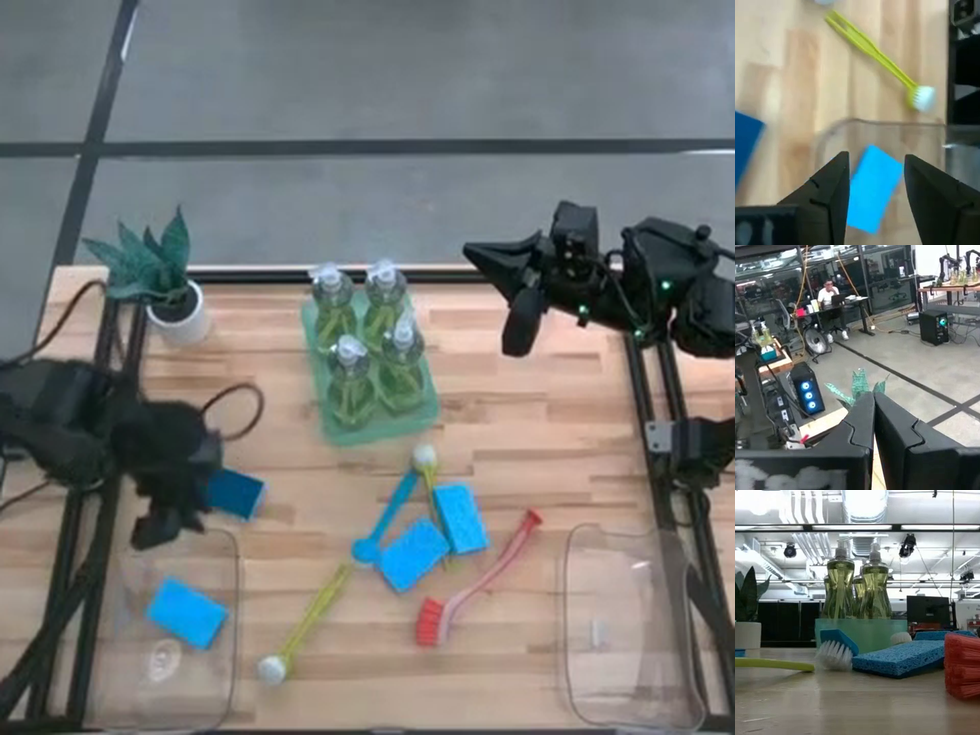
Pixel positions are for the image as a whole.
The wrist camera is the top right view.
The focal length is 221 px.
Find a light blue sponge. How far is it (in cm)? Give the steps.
Location: (872, 189)
Endpoints: (855, 227), (887, 154)
Size in pixels = sqrt((887 - 855)**2 + (227 - 154)**2) = 80 px
Real size ~ 10.5 cm
Distance = focal length * real size / size in pixels = 221 * 10.5 / 80 = 29.0 cm
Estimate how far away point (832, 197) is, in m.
0.065
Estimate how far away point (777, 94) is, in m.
0.266
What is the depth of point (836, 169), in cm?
8.4
